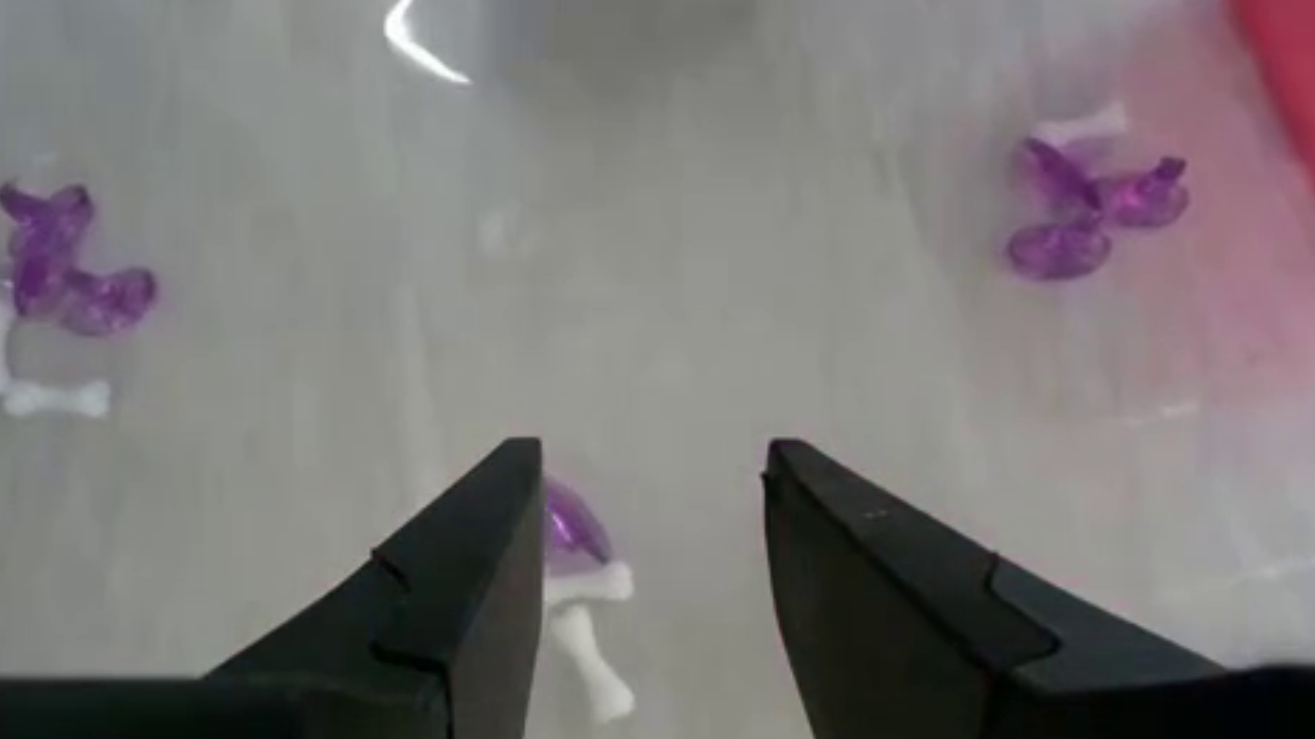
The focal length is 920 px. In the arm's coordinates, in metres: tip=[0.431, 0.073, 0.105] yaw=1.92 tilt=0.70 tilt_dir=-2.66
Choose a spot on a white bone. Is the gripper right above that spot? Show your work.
White bone: pixel (571, 624)
Going straight down, the gripper lands at: (683, 567)
Gap right in the picture ≈ -0.026 m
Gap up in the picture ≈ -0.012 m
Picture right, in the arm's axes = (cos(yaw), sin(yaw)) = (cos(1.92), sin(1.92)) = (-0.342, 0.940)
Picture up, in the arm's axes = (-sin(yaw), cos(yaw)) = (-0.940, -0.342)
Move = gap right × picture right + gap up × picture up = -0.026 × (-0.342, 0.940) + (-0.012) × (-0.940, -0.342) = (0.020, -0.020) m
Goal = tip + move = (0.431, 0.073) + (0.020, -0.020) = (0.451, 0.053) m
Distance to move = √(0.020² + (-0.020)²) = 0.028 m
Lined up (within 0.02 m)? 0.028 ≥ 0.02, so no
